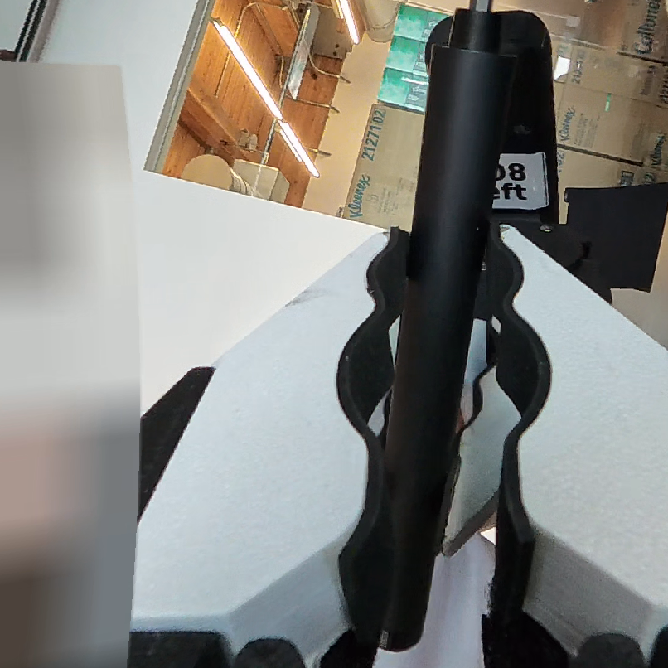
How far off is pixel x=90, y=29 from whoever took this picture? about 261.4 cm
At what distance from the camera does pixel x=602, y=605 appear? about 6.4 cm
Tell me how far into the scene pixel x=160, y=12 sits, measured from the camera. about 257.2 cm
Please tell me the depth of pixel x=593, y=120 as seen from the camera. about 231.4 cm
